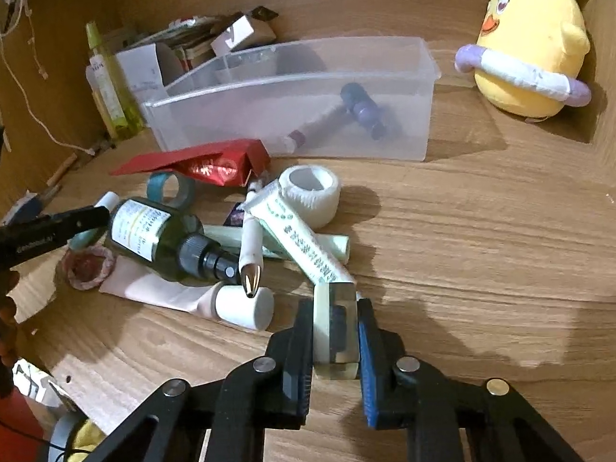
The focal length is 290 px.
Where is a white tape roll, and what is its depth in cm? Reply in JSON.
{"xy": [319, 192], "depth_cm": 16.4}
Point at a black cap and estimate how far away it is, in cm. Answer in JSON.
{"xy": [200, 256], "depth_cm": 13.8}
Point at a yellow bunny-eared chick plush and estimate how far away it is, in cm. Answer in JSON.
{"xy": [522, 21], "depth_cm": 17.5}
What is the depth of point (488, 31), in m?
0.219
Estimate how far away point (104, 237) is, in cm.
20.9
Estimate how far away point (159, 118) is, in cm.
22.4
